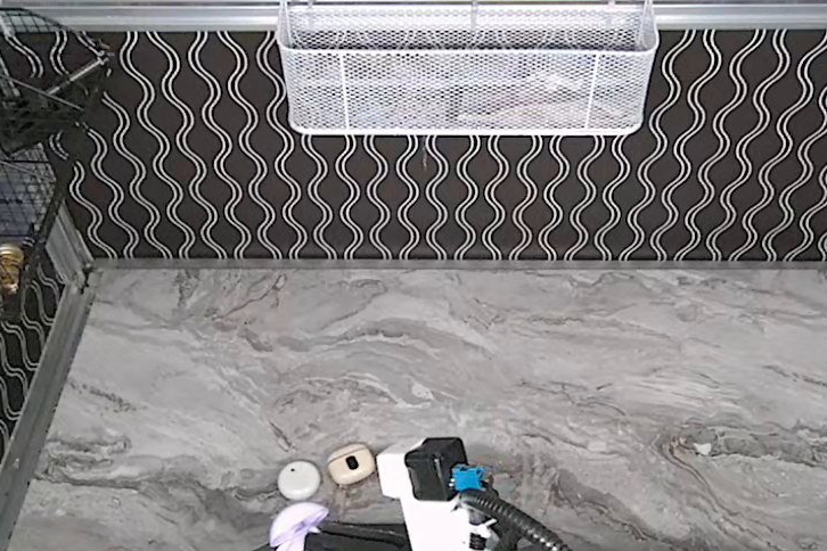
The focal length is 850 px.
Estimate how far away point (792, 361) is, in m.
1.130
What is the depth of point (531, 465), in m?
1.022
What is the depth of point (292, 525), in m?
0.589
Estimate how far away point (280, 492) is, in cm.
98.9
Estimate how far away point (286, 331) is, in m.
1.155
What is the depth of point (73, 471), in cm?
102.0
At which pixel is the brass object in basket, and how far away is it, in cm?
(7, 256), 83.1 cm
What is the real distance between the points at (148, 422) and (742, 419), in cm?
74.6
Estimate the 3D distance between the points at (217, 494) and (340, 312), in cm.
30.9
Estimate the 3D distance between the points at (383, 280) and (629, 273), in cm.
35.4
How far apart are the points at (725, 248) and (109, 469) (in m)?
0.900
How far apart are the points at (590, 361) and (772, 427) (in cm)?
23.9
